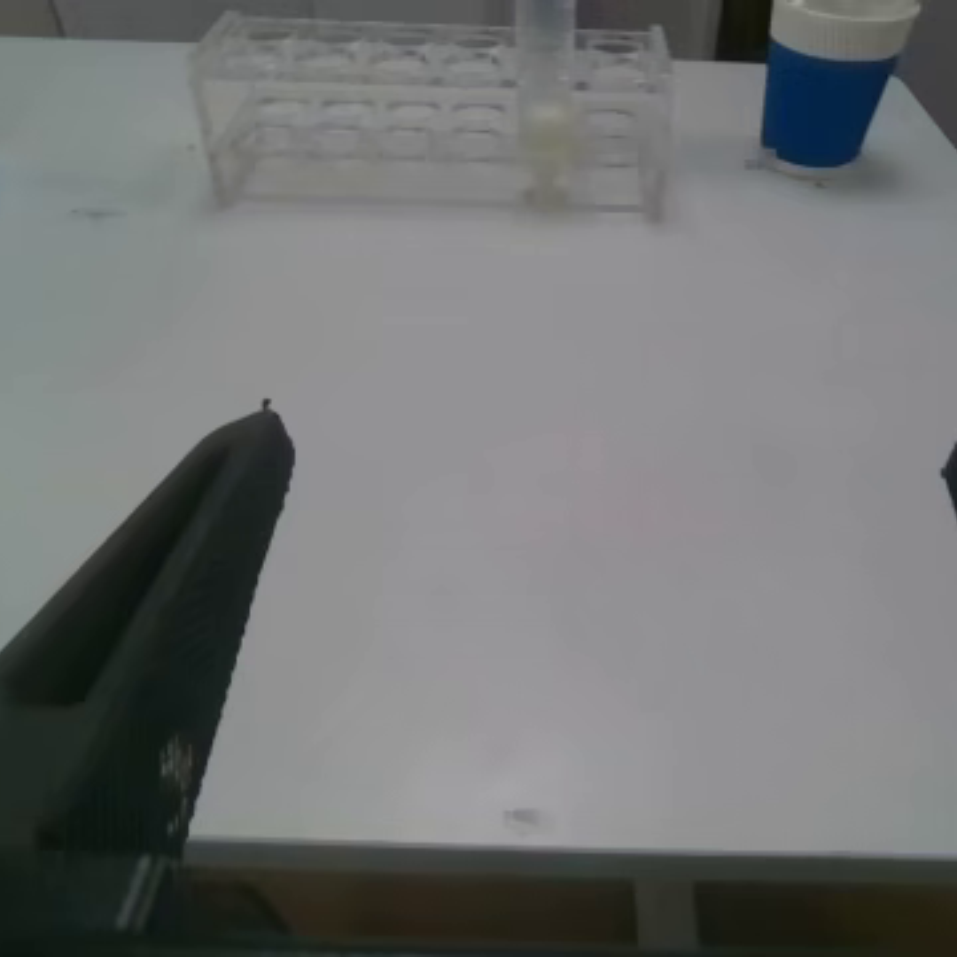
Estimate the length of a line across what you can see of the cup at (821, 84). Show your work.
Actual span: about 6.2 cm
Endpoints: (769, 79), (883, 90)
Apparent span = sqrt((883 - 769)^2 + (90 - 79)^2) = 115 px
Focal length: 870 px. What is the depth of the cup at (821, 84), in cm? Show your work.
Depth = focal length * actual span / apparent span = 870 * 6.2 / 115 = 46.9 cm
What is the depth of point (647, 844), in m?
0.224
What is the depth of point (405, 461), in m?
0.325
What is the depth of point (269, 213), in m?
0.456
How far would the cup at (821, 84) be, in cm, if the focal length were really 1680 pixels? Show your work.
Depth = focal length * actual span / apparent span = 1680 * 6.2 / 115 = 90.6 cm
